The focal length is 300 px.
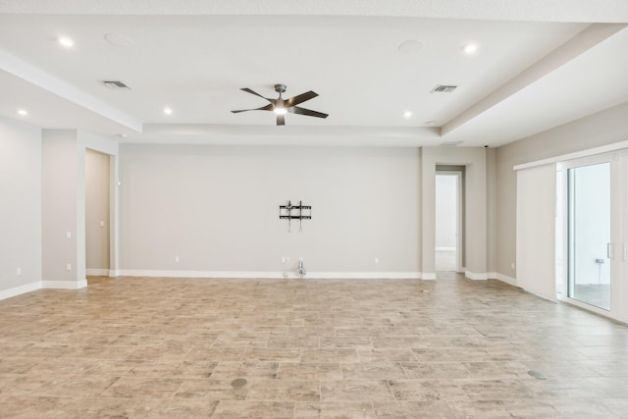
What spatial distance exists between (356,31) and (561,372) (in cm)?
360

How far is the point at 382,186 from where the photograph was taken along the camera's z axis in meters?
6.65

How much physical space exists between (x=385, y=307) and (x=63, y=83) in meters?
5.34

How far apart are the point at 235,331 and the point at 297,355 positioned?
3.29 feet

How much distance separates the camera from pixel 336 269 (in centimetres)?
661

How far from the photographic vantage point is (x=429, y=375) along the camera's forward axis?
2703 millimetres

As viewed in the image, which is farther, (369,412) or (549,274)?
(549,274)

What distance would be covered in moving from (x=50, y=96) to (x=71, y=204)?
8.25ft

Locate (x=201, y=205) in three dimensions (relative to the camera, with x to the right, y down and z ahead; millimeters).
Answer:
(-2472, -86, 6621)

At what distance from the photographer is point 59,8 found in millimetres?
2053

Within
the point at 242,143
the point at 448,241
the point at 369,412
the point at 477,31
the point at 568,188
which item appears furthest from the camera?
the point at 448,241

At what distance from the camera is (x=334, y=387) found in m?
2.52

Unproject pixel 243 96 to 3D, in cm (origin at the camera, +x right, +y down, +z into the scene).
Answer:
(-98, -158, 420)

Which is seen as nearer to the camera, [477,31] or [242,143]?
[477,31]

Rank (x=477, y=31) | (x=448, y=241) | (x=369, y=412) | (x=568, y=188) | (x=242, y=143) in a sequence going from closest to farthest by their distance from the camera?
(x=369, y=412) → (x=477, y=31) → (x=568, y=188) → (x=242, y=143) → (x=448, y=241)

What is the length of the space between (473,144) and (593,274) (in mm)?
3011

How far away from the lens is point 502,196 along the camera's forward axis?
6391 mm

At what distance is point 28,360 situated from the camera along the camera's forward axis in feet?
9.62

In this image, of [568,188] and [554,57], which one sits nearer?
[554,57]

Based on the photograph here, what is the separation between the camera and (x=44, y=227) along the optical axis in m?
5.57

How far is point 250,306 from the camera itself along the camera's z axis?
462 cm

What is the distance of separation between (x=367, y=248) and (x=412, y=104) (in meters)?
3.24

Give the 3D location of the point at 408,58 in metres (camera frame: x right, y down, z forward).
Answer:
(0.98, -1.57, 3.12)
